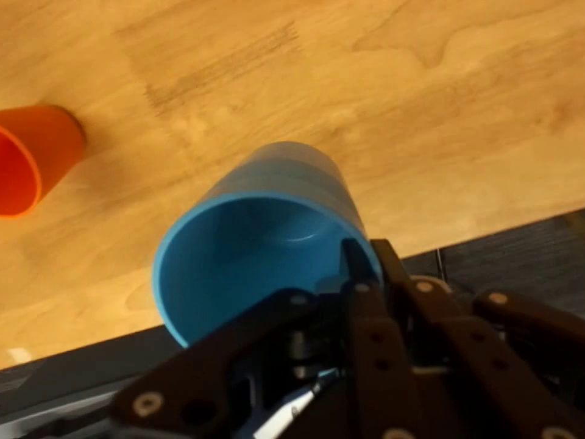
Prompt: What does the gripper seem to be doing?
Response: Gripping a cup by its rim

Prompt: Measured from the camera, is the blue cup at (242, 256) farther than the spot at (393, 203)? Yes or no?
Response: no

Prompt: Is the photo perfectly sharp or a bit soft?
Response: A bit soft

Prompt: Which sits further from the lens, the spot at (111, 386) or the orange cup at (14, 160)?
Response: the spot at (111, 386)

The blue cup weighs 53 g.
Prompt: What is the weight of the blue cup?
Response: 53 g

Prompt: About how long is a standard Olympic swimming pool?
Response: A standard Olympic swimming pool is 50 metres long.

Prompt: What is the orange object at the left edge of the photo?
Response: A cup

